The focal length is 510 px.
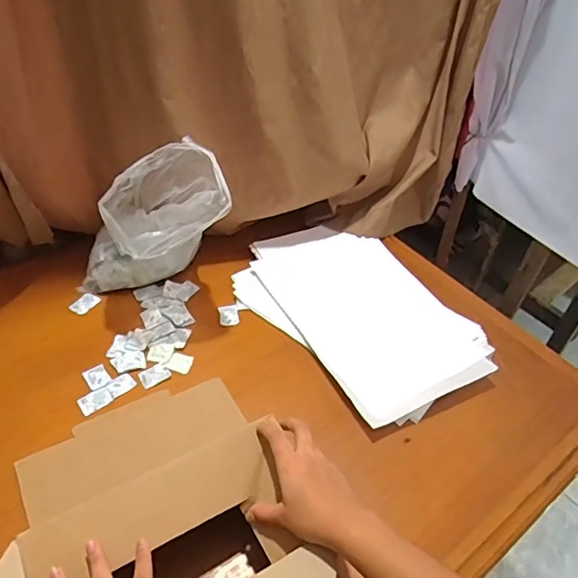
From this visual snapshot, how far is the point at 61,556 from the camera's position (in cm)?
46.6

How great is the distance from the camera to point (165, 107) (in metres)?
0.701

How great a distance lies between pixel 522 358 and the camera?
778 millimetres

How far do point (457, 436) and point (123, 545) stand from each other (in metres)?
0.431

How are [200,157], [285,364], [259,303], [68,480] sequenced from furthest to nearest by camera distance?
1. [259,303]
2. [285,364]
3. [200,157]
4. [68,480]

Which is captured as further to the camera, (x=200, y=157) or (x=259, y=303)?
(x=259, y=303)

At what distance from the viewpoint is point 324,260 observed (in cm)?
91.7

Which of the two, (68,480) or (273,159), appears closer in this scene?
(68,480)

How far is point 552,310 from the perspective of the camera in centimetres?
170.2

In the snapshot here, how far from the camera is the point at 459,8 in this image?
35.67 inches

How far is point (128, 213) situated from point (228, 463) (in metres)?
0.416

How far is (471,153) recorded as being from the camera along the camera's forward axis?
3.736ft

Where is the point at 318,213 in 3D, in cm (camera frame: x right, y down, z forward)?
(5.7, -14.2, 97.5)

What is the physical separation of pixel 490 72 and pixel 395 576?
0.979 metres

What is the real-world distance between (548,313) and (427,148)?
982 mm

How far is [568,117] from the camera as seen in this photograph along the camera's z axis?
109.3 centimetres

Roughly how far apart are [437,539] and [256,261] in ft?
1.634

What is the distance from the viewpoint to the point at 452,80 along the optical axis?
0.965 metres

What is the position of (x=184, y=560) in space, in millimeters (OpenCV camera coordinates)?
(-112, 291, 551)

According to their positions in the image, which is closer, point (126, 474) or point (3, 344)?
point (126, 474)

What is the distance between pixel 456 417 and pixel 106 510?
45.2 centimetres

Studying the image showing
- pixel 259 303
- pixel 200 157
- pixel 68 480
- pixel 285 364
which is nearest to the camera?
pixel 68 480

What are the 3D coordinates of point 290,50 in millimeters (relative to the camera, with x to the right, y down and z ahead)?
(2, -341, 736)
